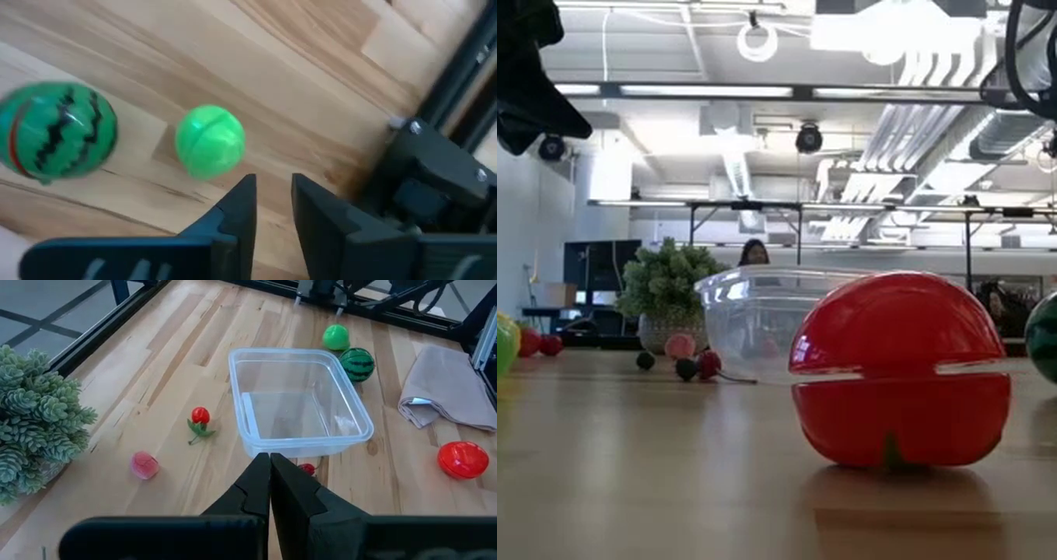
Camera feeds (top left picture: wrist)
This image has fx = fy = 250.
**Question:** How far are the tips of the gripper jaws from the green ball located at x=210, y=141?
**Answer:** 69 millimetres

